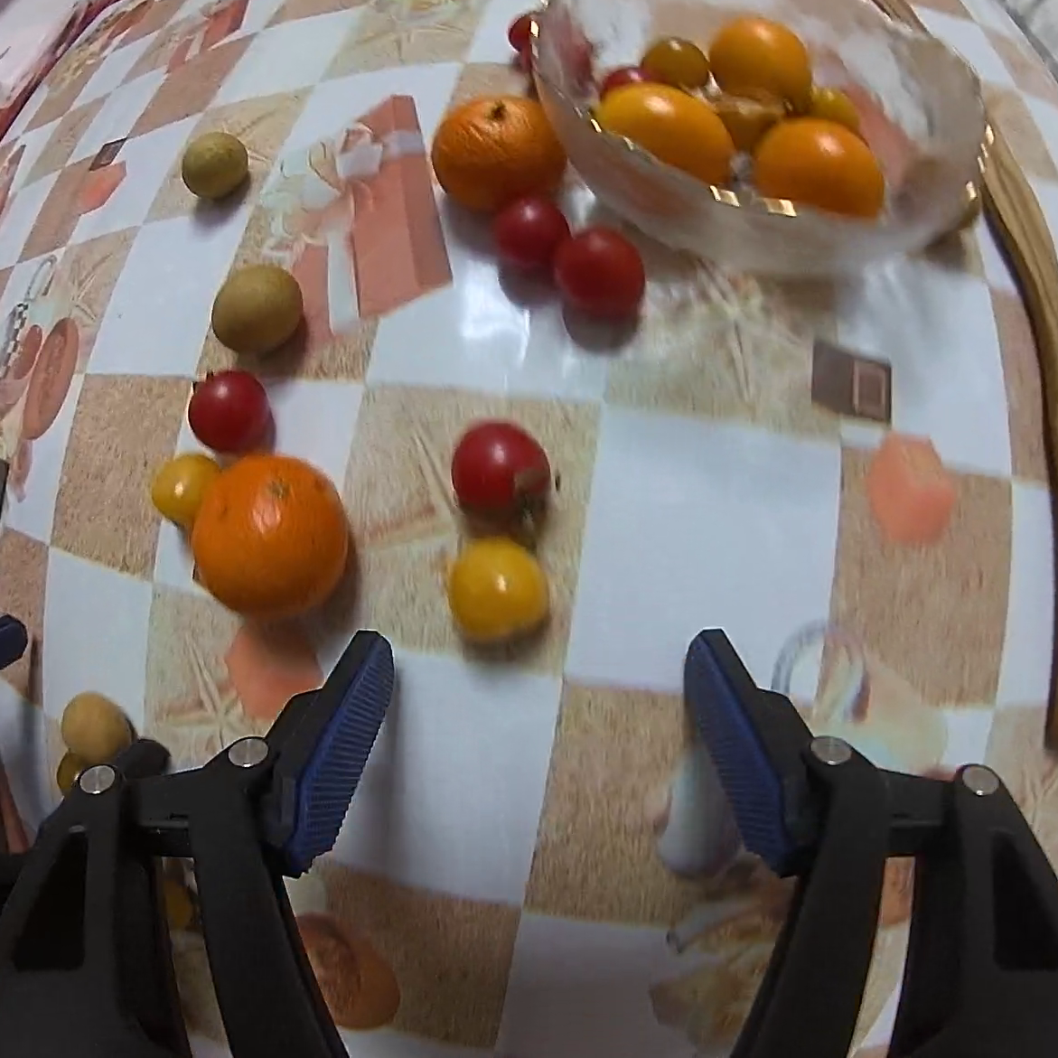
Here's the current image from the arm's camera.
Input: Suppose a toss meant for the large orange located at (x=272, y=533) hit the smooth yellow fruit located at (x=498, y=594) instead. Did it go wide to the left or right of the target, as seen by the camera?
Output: right
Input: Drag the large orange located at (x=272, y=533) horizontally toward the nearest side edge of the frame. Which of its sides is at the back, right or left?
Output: right
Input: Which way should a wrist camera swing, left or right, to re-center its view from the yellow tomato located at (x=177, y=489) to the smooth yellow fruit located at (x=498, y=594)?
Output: right
